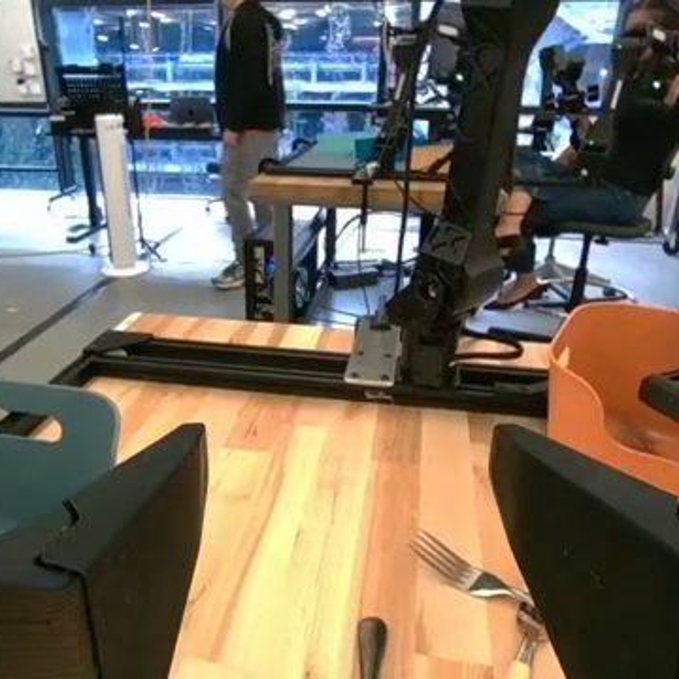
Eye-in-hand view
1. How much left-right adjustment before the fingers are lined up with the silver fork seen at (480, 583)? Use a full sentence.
The lateral offset of the silver fork seen at (480, 583) from the gripper fingertips is 4.3 in to the right.
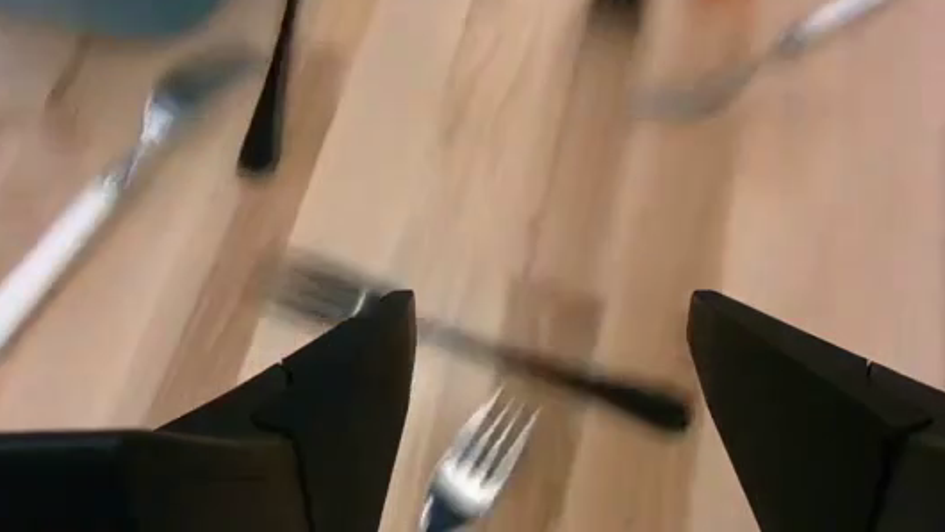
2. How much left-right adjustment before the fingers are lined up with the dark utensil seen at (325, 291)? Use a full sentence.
The lateral offset of the dark utensil seen at (325, 291) from the gripper fingertips is 3.1 in to the left.
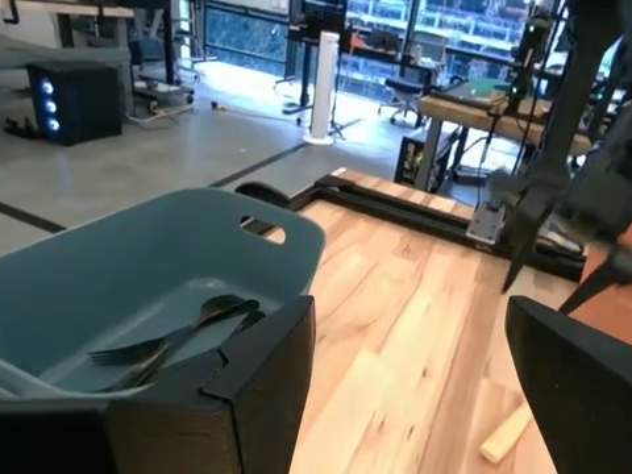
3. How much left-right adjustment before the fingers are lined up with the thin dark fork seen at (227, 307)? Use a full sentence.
The lateral offset of the thin dark fork seen at (227, 307) from the gripper fingertips is 6.8 in to the left.
